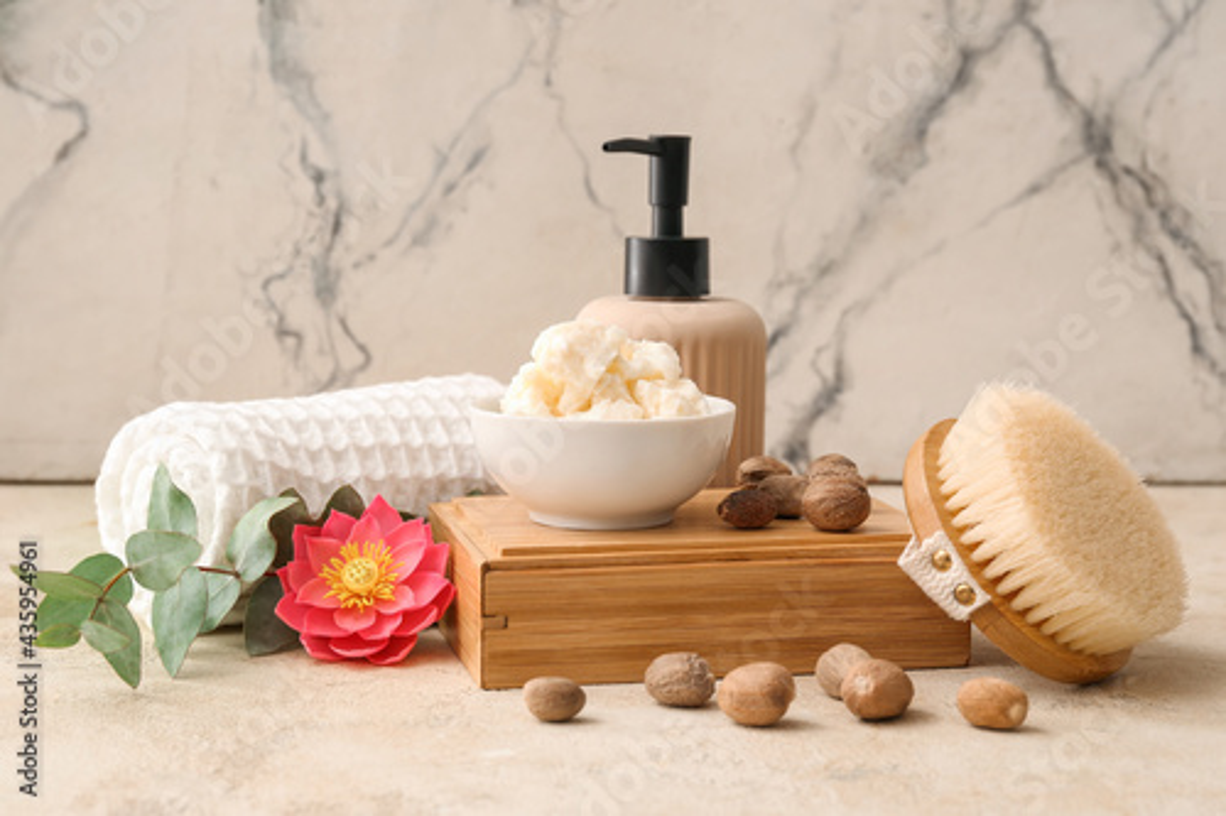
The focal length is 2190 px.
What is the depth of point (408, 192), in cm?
127.9
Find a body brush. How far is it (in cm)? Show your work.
Position in the image: (1040, 535)
Edges: (937, 425), (1136, 643)
Apparent size = sqrt((1136 - 937)^2 + (643 - 425)^2) = 295 px
True size: about 11.6 cm
Distance = focal length * true size / apparent size = 2190 * 11.6 / 295 = 86.1 cm
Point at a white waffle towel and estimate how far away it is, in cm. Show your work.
Position in the image: (293, 454)
Edges: (96, 488), (498, 390)
Apparent size = sqrt((498 - 96)^2 + (488 - 390)^2) = 414 px
True size: about 18.5 cm
Distance = focal length * true size / apparent size = 2190 * 18.5 / 414 = 97.9 cm
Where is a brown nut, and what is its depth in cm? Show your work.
Position in the image: (756, 694)
Edges: (719, 702), (795, 687)
Apparent size = sqrt((795 - 719)^2 + (702 - 687)^2) = 77 px
True size: about 2.9 cm
Distance = focal length * true size / apparent size = 2190 * 2.9 / 77 = 82.5 cm
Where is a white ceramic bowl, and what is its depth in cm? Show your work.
Position in the image: (601, 464)
Edges: (484, 461), (722, 459)
Apparent size = sqrt((722 - 484)^2 + (461 - 459)^2) = 238 px
True size: about 9.6 cm
Distance = focal length * true size / apparent size = 2190 * 9.6 / 238 = 88.3 cm
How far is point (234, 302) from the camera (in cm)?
128.9
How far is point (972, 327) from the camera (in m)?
1.321
